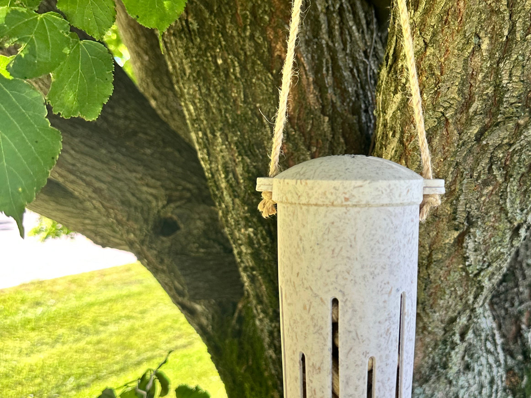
Between the domed feeder lid and the spot at (511, 76), the object deeper in the scene is the spot at (511, 76).
The estimated depth of the cylindrical feeder body from the camera is 42.1 cm.
Along the camera's viewing axis, the spot at (450, 353) is 63.0 cm out.
The range from the camera to the spot at (242, 166) is 65.6 cm.
Between the cylindrical feeder body near (345, 355) and the domed feeder lid near (349, 183), the distance is 9.4 cm.
The distance from the camera to the spot at (217, 74) comes out to 62.9 cm.
